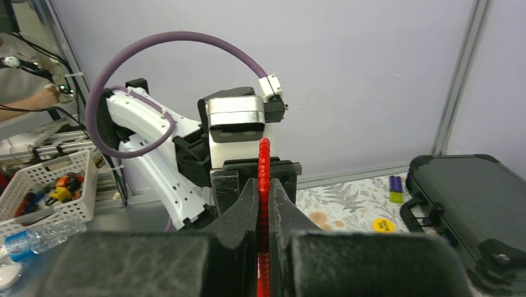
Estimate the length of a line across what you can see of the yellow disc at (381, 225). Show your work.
Actual size ≈ 5.3 cm
Endpoints: (373, 225), (395, 225)
Size in pixels = 395 - 373 = 22 px
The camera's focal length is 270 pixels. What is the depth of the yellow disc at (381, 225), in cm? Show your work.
Distance from the camera = focal length × actual size / size in pixels = 270 × 5.3 / 22 = 65.0 cm
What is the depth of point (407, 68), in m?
0.76
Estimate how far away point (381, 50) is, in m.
0.72
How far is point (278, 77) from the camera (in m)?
0.72
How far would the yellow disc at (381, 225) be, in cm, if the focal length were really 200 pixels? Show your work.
Distance from the camera = focal length × actual size / size in pixels = 200 × 5.3 / 22 = 48.2 cm
